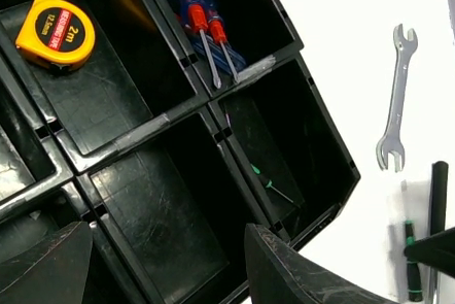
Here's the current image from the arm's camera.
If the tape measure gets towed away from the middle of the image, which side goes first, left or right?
left

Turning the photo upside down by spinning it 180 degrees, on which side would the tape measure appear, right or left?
right

